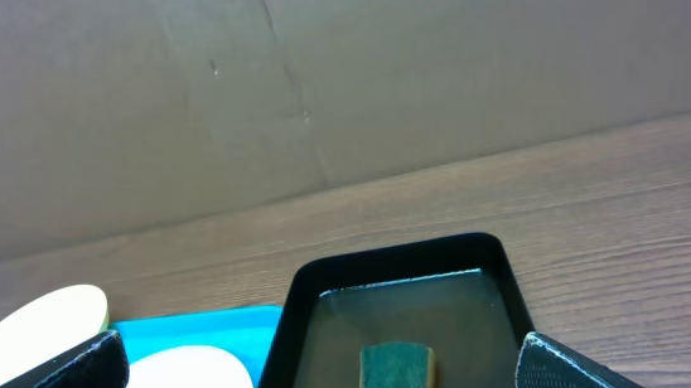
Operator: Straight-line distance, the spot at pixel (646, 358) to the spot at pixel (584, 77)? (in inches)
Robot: 15.5 inches.
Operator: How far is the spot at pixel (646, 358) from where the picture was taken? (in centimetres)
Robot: 26.8 centimetres.
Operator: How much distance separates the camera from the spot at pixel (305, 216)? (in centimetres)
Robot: 59.0 centimetres.
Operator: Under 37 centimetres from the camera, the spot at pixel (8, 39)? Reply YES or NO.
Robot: NO.
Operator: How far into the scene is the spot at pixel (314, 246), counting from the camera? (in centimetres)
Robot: 50.8 centimetres.
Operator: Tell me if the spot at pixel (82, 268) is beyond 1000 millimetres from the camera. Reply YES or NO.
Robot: NO.
